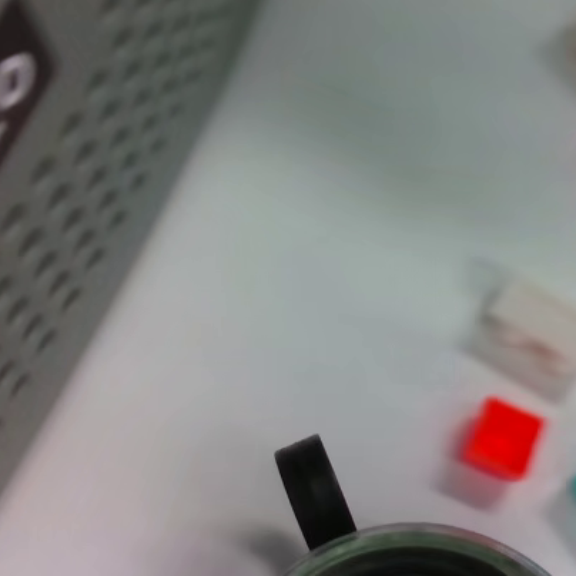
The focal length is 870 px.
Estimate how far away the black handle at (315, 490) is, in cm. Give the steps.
Actual size ≈ 1.0 cm
Edges: (289, 501), (337, 482)
Apparent size = sqrt((337 - 289)^2 + (501 - 482)^2) = 52 px
Depth = focal length * actual size / apparent size = 870 * 1.0 / 52 = 16.7 cm
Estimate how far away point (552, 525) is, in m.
0.213
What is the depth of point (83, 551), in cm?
20.3
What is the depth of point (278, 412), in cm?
21.9
